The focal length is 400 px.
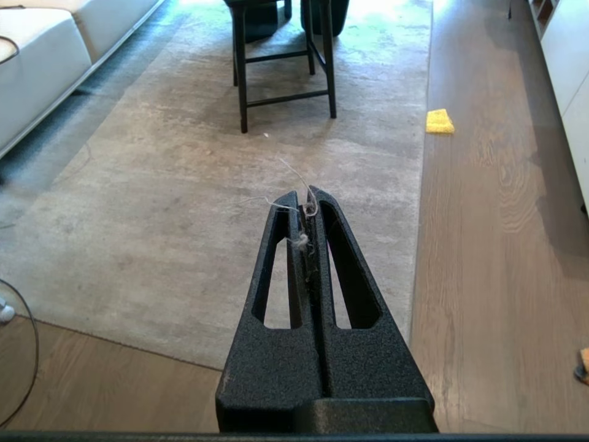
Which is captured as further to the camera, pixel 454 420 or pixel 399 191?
pixel 399 191

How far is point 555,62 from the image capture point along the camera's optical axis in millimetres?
1720

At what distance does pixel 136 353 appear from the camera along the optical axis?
1.109 meters

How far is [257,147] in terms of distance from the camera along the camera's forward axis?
165.9 centimetres

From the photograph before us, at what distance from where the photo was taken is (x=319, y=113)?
5.856 feet

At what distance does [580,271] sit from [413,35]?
1509 mm

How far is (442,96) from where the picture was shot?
184.5 cm

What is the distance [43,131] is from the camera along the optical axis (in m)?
1.766

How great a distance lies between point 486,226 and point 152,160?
1.290 m

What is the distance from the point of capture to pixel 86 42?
174.9 cm

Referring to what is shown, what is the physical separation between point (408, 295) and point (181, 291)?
0.701 metres

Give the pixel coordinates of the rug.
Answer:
(193, 202)

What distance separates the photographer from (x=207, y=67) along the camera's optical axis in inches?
81.27

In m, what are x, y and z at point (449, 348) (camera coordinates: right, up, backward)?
(0.423, -0.353, -1.111)

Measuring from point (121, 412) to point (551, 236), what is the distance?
141.5cm

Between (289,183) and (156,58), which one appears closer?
(289,183)

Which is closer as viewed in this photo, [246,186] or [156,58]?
[246,186]

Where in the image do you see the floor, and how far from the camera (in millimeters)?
(488, 258), 1295 millimeters

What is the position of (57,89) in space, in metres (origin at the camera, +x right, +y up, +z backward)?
(-1.020, 0.567, -1.646)
